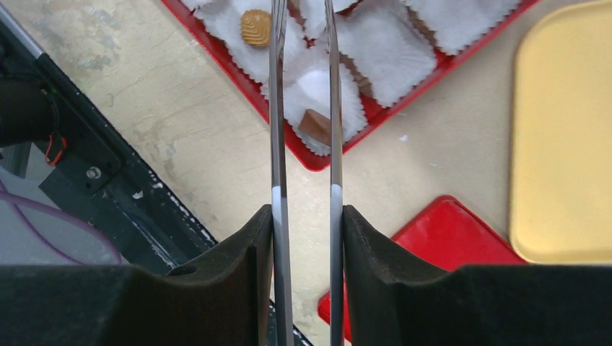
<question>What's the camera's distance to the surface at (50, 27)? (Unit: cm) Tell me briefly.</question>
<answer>The surface at (50, 27) lies at roughly 30 cm from the camera.</answer>
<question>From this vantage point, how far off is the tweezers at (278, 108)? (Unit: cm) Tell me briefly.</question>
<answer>Looking through the camera, the tweezers at (278, 108) is about 14 cm away.</answer>
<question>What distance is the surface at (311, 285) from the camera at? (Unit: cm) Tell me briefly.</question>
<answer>The camera sees the surface at (311, 285) at a depth of 36 cm.</answer>
